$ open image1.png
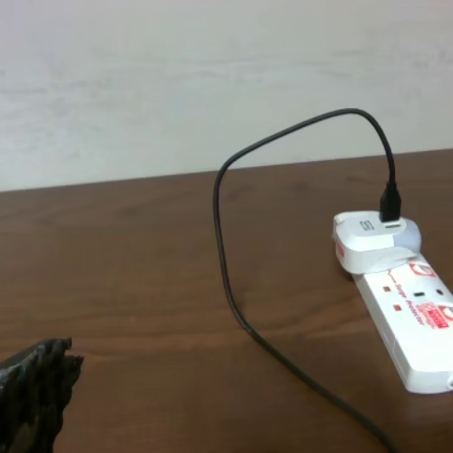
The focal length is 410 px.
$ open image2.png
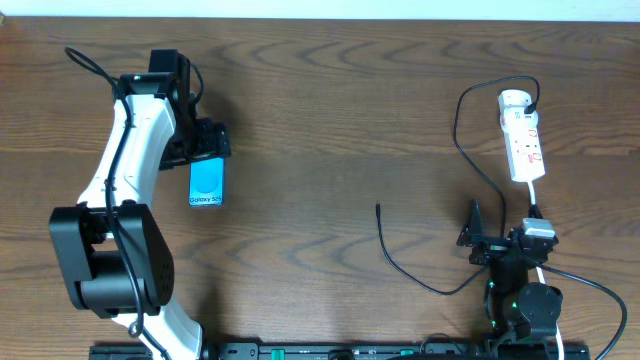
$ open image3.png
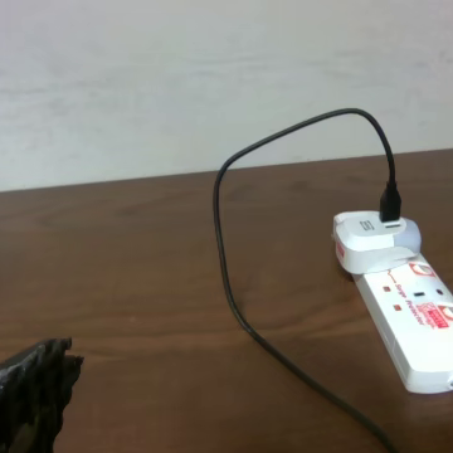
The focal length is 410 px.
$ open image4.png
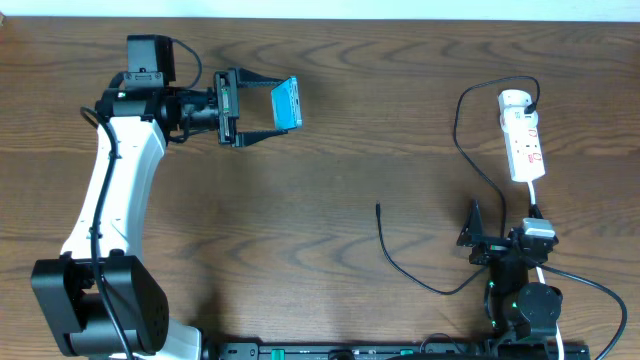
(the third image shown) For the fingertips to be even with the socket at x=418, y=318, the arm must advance 17cm.
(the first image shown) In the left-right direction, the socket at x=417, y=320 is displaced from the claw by 11cm to the right.
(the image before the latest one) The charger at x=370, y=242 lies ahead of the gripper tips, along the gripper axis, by 23cm.
